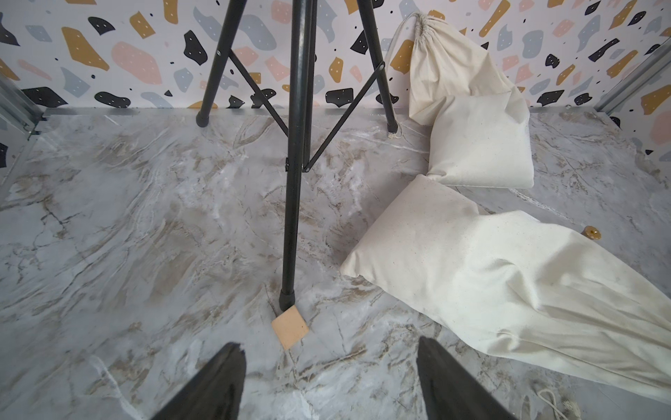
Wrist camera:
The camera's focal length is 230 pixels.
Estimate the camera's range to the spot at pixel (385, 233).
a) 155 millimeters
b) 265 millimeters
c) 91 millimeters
b) 265 millimeters
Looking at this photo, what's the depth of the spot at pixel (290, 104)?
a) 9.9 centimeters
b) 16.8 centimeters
b) 16.8 centimeters
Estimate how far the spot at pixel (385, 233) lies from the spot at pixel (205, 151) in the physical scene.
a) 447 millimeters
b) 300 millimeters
b) 300 millimeters
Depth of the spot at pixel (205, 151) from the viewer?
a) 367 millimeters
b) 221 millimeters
a) 367 millimeters
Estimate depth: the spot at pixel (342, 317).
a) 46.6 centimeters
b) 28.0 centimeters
b) 28.0 centimeters
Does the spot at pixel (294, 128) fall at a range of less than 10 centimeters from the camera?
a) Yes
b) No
b) No
